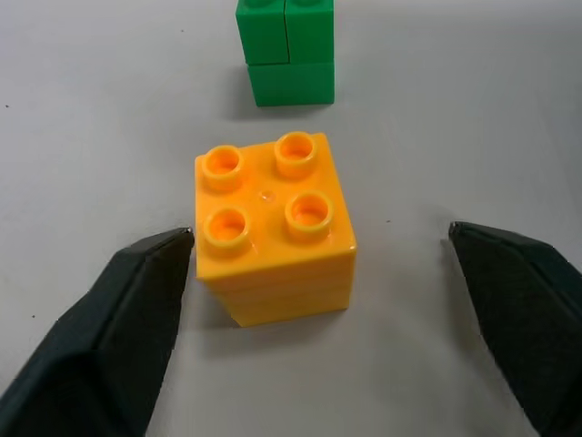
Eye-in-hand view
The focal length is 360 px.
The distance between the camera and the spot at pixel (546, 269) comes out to 7 centimeters.
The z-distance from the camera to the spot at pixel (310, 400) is 9 centimeters.
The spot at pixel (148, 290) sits 7 centimeters from the camera.
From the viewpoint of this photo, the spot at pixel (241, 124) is 14 centimeters away.
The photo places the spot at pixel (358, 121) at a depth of 13 centimeters.
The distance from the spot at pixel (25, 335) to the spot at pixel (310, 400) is 8 centimeters.
